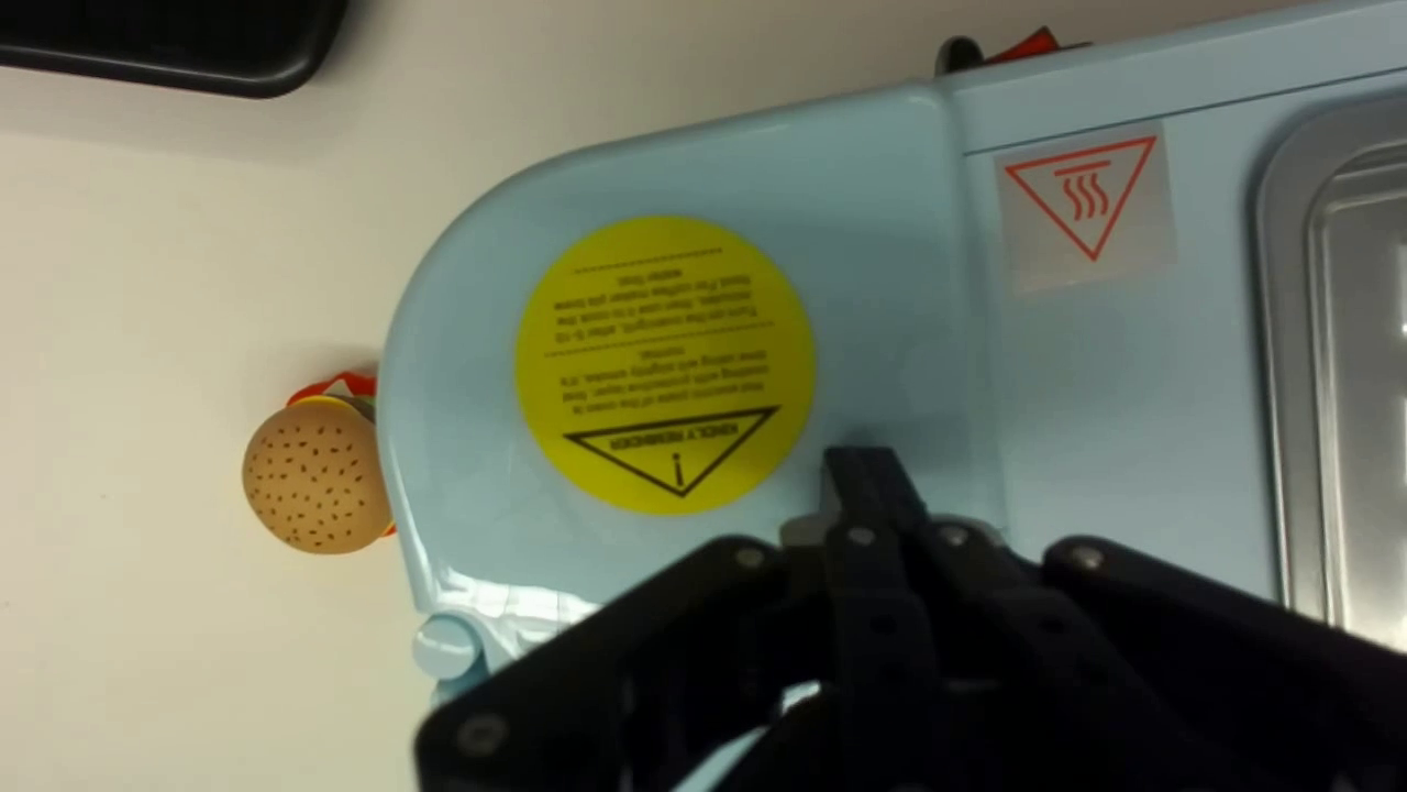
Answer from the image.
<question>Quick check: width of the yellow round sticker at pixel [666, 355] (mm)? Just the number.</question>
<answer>64</answer>
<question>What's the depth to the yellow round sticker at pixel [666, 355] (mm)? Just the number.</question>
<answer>173</answer>
